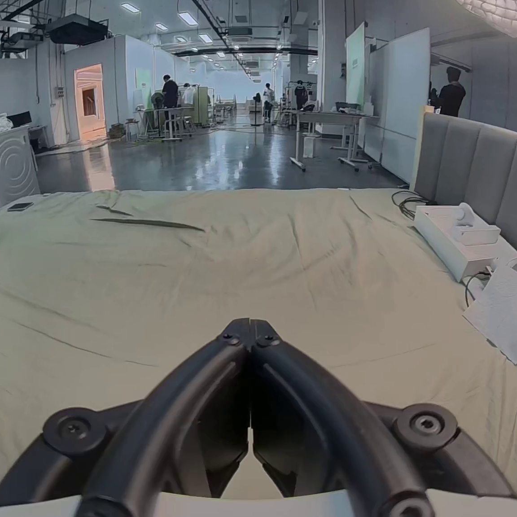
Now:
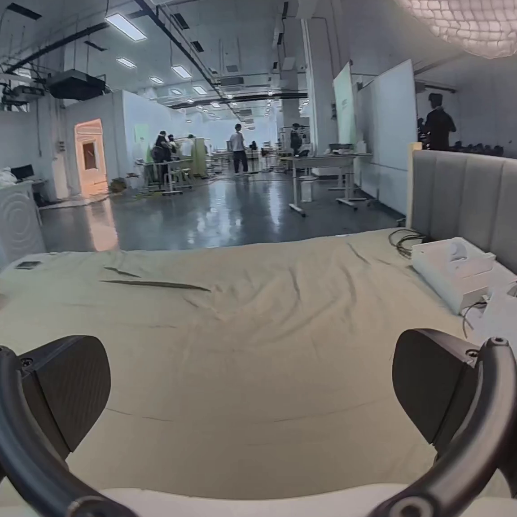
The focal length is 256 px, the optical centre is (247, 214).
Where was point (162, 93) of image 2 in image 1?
[166, 40]
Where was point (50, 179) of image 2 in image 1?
[47, 125]
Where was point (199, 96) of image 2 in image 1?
[204, 45]
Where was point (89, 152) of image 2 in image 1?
[89, 98]
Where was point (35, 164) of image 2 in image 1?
[33, 110]
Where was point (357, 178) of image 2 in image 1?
[360, 140]
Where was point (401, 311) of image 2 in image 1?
[402, 269]
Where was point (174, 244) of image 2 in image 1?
[171, 189]
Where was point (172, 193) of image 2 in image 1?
[171, 140]
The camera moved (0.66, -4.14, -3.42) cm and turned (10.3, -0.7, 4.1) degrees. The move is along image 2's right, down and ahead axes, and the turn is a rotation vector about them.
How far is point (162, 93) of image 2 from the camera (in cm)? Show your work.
Same point in image 1: (166, 40)
Lens distortion: too large to triangulate
Estimated depth: about 697.8 cm
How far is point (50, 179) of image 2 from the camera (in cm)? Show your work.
Same point in image 1: (47, 125)
Lens distortion: too large to triangulate
Estimated depth: about 585.9 cm
